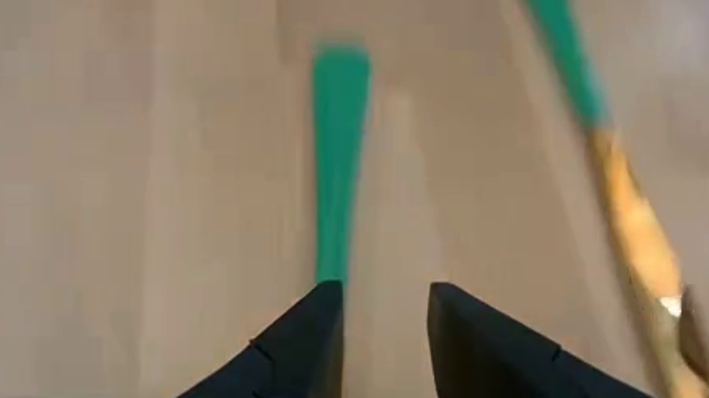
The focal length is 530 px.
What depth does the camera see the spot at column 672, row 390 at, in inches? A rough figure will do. 7
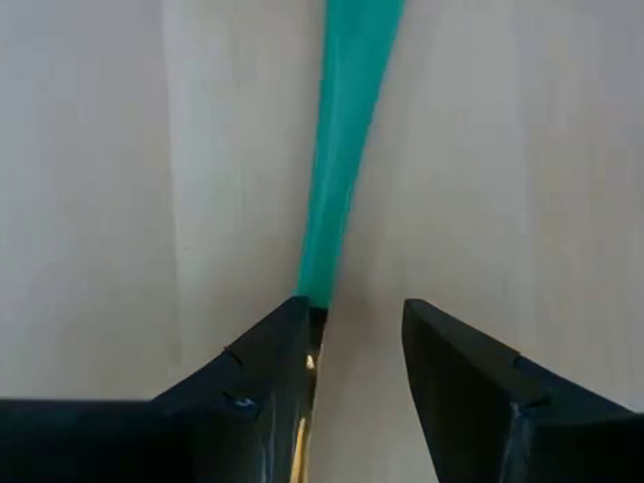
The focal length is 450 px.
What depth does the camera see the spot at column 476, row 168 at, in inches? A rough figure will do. 5
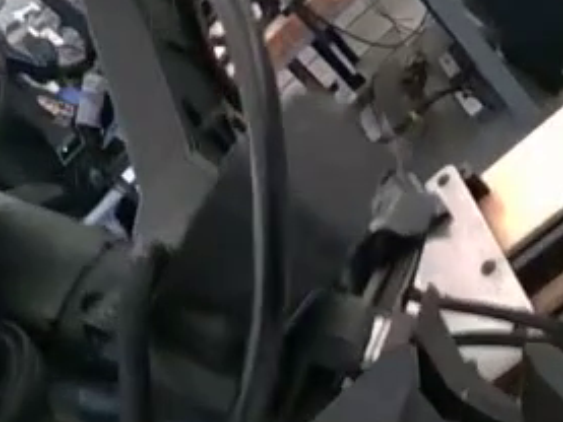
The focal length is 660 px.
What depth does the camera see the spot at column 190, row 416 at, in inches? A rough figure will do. 7
